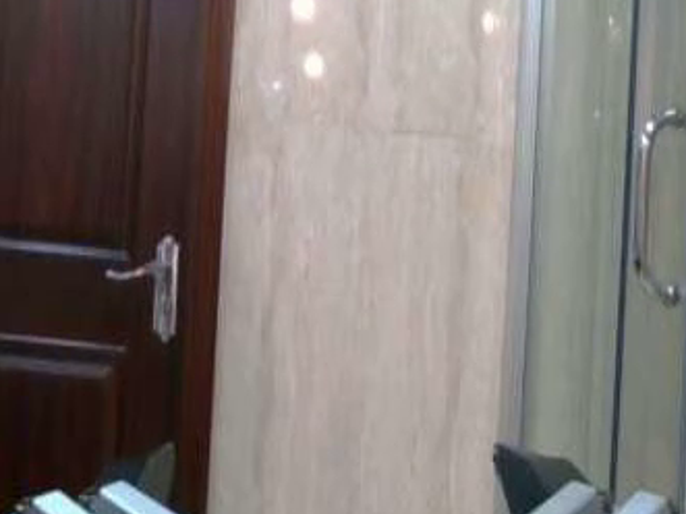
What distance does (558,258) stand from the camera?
1178mm

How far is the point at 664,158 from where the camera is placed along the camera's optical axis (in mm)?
769

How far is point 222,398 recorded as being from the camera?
1.18m

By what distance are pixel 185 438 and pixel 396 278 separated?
0.42 m

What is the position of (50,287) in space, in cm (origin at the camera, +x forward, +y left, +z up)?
(126.9, 56.7, -4.3)

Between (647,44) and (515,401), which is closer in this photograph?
(647,44)

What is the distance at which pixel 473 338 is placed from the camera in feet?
3.95

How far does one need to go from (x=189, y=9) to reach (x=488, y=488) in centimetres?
86.3

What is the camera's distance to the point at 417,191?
120.3 centimetres

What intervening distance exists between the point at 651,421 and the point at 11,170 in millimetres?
1136

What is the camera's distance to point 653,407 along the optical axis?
77.7 centimetres

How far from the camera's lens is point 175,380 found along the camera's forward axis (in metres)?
1.27

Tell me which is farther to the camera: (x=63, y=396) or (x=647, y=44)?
(x=63, y=396)

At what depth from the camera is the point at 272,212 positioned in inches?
46.85

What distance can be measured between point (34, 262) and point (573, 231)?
3.271ft

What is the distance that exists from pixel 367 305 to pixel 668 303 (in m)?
0.53

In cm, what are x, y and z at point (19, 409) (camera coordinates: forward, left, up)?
(126.8, 62.7, -22.1)

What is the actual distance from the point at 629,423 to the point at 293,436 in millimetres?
577

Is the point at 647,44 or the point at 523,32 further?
the point at 523,32

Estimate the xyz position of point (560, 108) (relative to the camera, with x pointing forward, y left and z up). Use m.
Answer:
(1.177, -0.372, 0.193)

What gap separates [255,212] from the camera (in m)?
1.19
